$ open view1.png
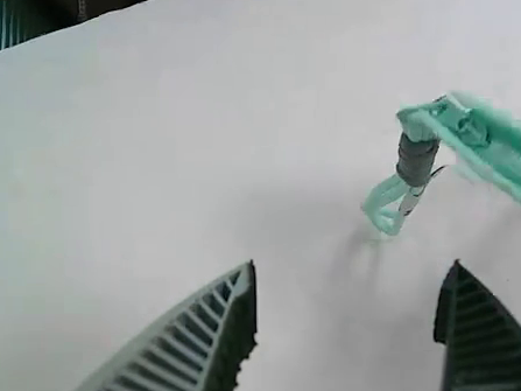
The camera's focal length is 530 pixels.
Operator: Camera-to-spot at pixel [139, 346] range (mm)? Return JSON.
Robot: {"value_mm": 101}
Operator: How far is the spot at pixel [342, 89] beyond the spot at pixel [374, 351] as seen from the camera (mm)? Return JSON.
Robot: {"value_mm": 94}
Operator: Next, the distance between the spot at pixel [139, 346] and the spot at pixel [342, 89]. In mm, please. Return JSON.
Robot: {"value_mm": 352}
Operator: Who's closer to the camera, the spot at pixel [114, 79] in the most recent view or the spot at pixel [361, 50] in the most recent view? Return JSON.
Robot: {"value": "spot at pixel [361, 50] in the most recent view"}
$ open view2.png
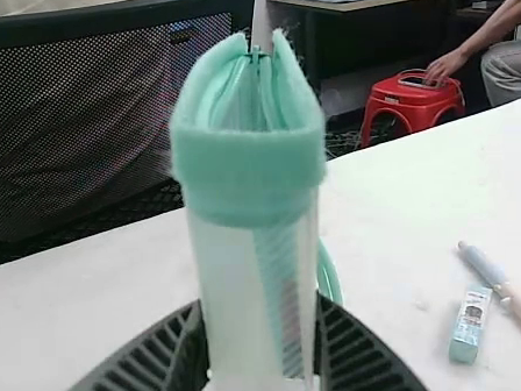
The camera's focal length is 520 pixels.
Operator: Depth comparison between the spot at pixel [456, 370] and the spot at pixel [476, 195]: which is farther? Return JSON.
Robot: {"value": "spot at pixel [476, 195]"}
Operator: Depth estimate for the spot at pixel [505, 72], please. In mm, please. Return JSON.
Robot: {"value_mm": 1786}
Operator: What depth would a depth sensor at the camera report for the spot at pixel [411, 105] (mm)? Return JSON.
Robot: {"value_mm": 2230}
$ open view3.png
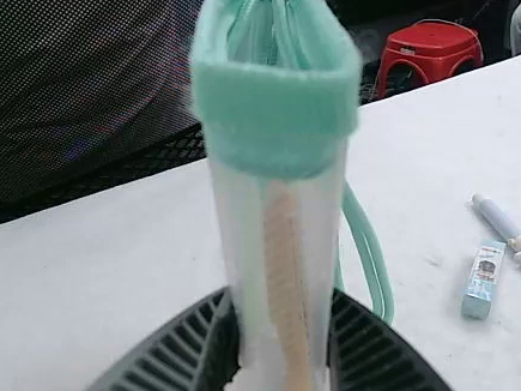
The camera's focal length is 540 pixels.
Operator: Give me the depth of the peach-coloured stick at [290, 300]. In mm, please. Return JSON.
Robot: {"value_mm": 113}
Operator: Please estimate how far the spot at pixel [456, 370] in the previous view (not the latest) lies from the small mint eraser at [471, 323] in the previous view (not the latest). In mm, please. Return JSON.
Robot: {"value_mm": 34}
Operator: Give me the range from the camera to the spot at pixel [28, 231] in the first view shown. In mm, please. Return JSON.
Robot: {"value_mm": 446}
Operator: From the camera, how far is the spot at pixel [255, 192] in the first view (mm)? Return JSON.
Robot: {"value_mm": 402}
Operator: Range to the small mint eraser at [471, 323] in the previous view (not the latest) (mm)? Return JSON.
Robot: {"value_mm": 338}
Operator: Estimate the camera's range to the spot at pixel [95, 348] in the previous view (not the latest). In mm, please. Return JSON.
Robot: {"value_mm": 374}
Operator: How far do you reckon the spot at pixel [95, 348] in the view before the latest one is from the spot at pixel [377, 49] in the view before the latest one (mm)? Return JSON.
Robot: {"value_mm": 2677}
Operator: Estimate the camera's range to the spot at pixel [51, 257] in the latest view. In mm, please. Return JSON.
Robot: {"value_mm": 452}
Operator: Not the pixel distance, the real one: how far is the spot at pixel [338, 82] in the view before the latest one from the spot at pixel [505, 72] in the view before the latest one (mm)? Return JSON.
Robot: {"value_mm": 1063}
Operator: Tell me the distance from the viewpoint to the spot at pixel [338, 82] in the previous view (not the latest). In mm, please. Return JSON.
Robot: {"value_mm": 2751}
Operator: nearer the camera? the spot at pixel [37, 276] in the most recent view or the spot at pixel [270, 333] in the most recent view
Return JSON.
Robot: {"value": "spot at pixel [270, 333] in the most recent view"}
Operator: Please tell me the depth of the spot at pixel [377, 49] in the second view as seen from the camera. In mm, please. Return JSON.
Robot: {"value_mm": 2797}
